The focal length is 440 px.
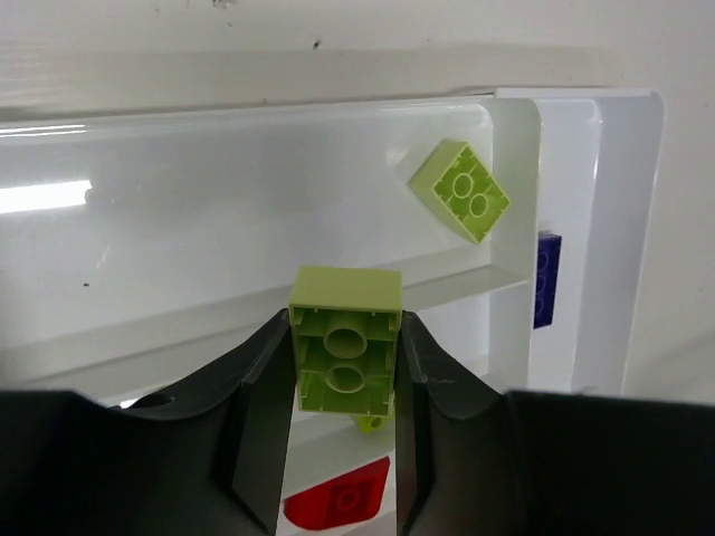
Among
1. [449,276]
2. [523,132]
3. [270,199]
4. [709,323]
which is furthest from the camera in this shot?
[709,323]

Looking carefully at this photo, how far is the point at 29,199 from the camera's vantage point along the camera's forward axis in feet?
0.546

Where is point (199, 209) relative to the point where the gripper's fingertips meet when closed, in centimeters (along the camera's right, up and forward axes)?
(-6.4, 4.5, 4.6)

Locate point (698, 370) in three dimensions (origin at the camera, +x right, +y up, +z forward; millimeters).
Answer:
(359, -103, 456)

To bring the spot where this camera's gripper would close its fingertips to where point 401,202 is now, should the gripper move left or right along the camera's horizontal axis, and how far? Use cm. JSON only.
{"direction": "right", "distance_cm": 3.0}

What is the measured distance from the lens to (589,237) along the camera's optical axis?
1.049 feet

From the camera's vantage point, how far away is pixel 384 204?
0.236m

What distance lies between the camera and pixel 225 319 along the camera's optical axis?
0.697 ft

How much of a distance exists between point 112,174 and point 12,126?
34 mm

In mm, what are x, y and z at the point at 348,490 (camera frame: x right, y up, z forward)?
(-5, -125, 249)

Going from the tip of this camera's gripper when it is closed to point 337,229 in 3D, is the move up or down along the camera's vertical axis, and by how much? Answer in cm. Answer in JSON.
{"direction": "up", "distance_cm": 3.9}

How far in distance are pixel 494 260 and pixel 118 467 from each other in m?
0.257

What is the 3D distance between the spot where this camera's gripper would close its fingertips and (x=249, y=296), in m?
0.081

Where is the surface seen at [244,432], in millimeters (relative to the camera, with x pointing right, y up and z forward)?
(-21, -30, 81)

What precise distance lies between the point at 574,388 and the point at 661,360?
130mm

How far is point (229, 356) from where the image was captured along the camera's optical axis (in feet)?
0.330

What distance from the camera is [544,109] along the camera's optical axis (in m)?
0.270

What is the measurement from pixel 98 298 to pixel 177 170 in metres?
0.064

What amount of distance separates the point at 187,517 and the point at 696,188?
1.476 ft

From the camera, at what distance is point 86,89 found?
0.551ft

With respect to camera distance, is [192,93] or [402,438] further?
[192,93]

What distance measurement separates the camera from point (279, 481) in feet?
0.381

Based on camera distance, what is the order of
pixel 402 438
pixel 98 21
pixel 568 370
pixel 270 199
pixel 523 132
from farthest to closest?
pixel 568 370 → pixel 523 132 → pixel 270 199 → pixel 98 21 → pixel 402 438

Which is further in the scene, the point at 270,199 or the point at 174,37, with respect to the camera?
the point at 270,199

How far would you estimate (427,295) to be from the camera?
0.249 m

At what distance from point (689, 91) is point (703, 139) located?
4.8 centimetres

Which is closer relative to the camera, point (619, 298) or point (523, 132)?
point (523, 132)
